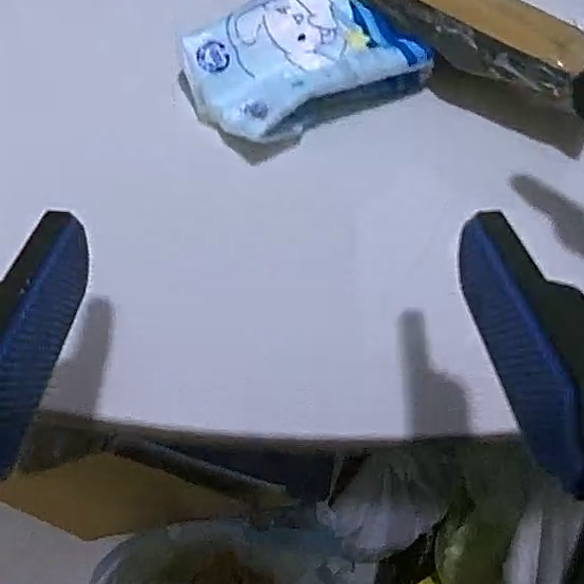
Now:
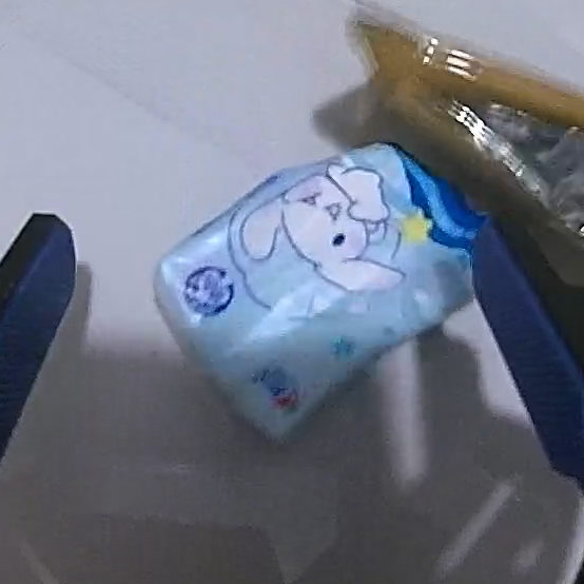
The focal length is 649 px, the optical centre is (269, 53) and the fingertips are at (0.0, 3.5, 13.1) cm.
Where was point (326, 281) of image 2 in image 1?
[292, 64]
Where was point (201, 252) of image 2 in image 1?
[207, 34]
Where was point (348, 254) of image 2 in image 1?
[308, 47]
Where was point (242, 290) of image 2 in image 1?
[235, 60]
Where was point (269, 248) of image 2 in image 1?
[254, 37]
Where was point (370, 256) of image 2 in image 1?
[323, 51]
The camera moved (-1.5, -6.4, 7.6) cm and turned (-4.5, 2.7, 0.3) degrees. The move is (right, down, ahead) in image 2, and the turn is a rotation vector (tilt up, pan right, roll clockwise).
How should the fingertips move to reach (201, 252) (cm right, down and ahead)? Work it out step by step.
Match in image 1: (207, 34)
Lens distortion: small
Corrected for the turn = (207, 34) rotated by (4.5, -2.7, -0.3) degrees = (175, -17)
Disparity in y = -17 − 252 = -269 px
Pixels from centre = -17 − 53 = -70 px
Depth = (focal length × move down − pixels from centre × move ahead) ÷ disparity = (649 × (-6.4) − (-70) × 7.6) ÷ (-269) = (-4153.6 − (-532)) ÷ (-269) = -3621.6 ÷ (-269) = 13.5 cm
Right of the camera ≈ -1.5 cm
Down from the camera ≈ 4.3 cm
Offset = (right, down, depth) − fingertips = (-1.5, 4.3, 13.5) − (0.0, 3.5, 13.1) = (-1.5, 0.8, 0.4) cm
Is that point where the fingertips would close? yes
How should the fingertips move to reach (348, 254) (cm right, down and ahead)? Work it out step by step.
Match in image 1: (308, 47)
Lens distortion: small
Corrected for the turn = (308, 47) rotated by (4.5, -2.7, -0.3) degrees = (277, -4)
Disparity in y = -4 − 254 = -258 px
Pixels from centre = -4 − 53 = -57 px
Depth = (focal length × move down − pixels from centre × move ahead) ÷ disparity = (649 × (-6.4) − (-57) × 7.6) ÷ (-258) = (-4153.6 − (-433.2)) ÷ (-258) = -3720.4 ÷ (-258) = 14.4 cm
Right of the camera = (x − centre x) × depth ÷ focal length = (348 − 269) × 14.4 ÷ 649 = 1.8 cm
Down from the camera = (y − centre y) × depth ÷ focal length = (254 − 53) × 14.4 ÷ 649 = 4.5 cm
Offset = (right, down, depth) − fingertips = (1.8, 4.5, 14.4) − (0.0, 3.5, 13.1) = (1.8, 1.0, 1.3) cm
Is that point where the fingertips would close? maybe
